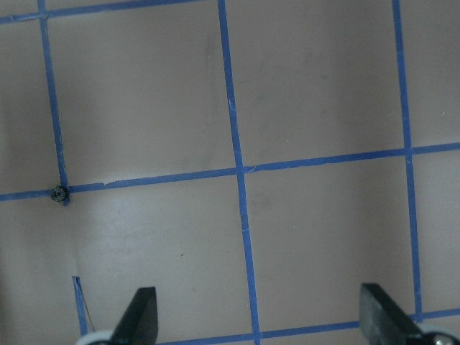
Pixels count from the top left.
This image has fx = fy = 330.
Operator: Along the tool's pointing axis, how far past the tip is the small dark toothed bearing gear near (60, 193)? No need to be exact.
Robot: Still 30 cm.
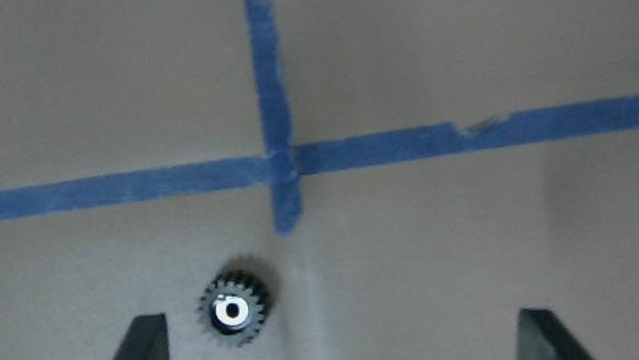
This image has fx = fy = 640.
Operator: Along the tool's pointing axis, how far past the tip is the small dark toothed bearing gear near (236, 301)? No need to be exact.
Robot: Still 5 cm.
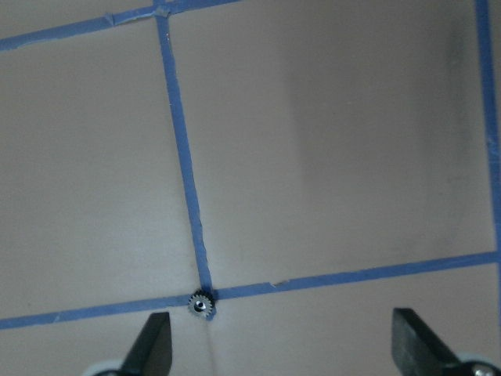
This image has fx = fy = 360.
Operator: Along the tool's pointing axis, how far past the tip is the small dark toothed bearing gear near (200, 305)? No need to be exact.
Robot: Still 15 cm.
